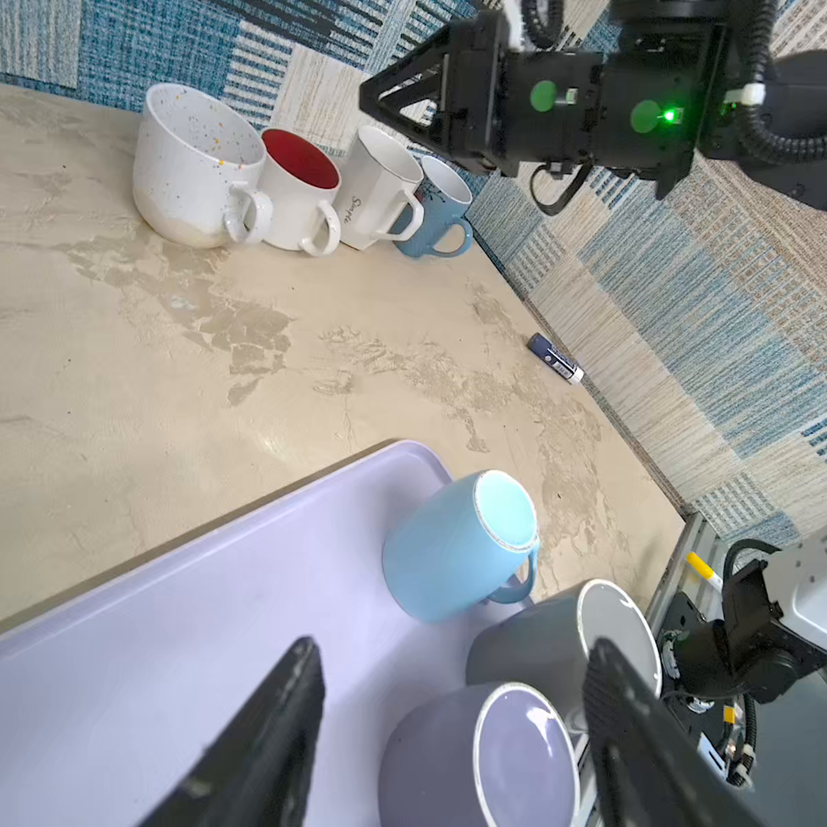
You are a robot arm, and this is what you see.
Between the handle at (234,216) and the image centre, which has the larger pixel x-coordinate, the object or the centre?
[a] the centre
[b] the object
a
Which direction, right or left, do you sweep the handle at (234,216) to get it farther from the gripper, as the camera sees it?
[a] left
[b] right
a
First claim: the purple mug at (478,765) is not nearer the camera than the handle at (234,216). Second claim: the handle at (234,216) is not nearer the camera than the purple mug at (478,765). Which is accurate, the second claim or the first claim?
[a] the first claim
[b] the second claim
b
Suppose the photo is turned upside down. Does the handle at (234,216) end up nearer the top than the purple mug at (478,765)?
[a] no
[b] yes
a
